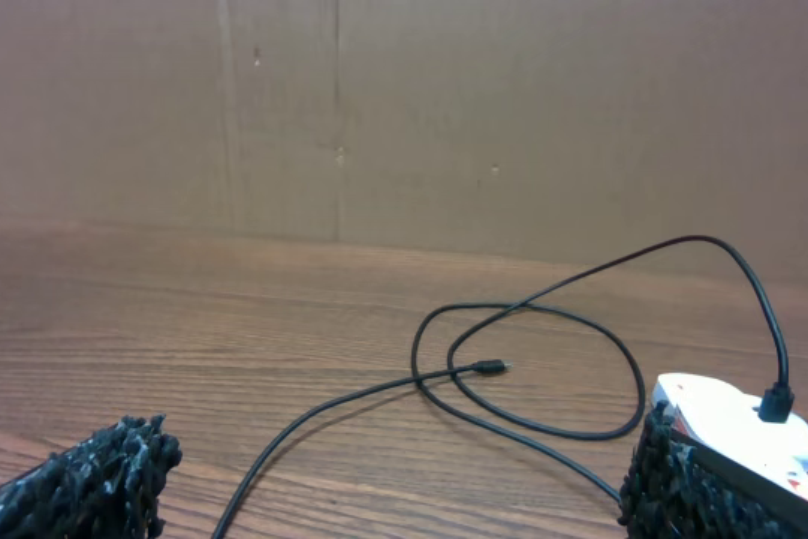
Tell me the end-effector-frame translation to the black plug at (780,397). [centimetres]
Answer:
Go 21 centimeters to the right, 11 centimeters down and 15 centimeters forward.
